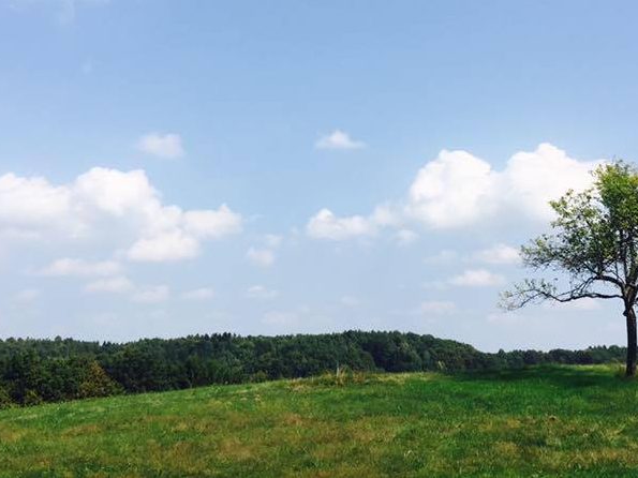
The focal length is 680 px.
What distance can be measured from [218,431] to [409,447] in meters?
9.95

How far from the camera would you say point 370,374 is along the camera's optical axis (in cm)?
4772

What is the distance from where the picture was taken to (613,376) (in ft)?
138

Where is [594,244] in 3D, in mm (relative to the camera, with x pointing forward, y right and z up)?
(44637, 18421, -401)

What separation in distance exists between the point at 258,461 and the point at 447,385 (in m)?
20.2

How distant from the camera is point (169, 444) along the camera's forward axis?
27.7 meters

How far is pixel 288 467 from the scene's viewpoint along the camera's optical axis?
22.0 m

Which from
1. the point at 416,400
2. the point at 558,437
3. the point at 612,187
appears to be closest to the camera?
the point at 558,437

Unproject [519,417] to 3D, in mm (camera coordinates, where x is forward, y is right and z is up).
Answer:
(29917, 8942, -7957)

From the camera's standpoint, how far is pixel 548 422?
28.1m

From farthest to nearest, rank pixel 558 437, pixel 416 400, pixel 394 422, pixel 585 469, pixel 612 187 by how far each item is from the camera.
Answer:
pixel 612 187, pixel 416 400, pixel 394 422, pixel 558 437, pixel 585 469

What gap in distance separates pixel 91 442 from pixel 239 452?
25.9 ft

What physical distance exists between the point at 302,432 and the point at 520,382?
1812cm

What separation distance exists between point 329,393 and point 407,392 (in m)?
4.78

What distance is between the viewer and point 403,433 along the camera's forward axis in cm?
2693

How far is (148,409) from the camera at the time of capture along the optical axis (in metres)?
38.1

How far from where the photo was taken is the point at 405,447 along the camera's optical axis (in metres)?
24.1

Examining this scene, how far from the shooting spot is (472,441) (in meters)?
24.6

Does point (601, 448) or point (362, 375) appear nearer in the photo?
point (601, 448)

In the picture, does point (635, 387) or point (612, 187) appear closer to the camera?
point (635, 387)

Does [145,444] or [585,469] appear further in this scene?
[145,444]

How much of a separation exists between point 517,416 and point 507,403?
408 cm

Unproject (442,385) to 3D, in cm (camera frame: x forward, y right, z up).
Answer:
(4103, 751, -890)
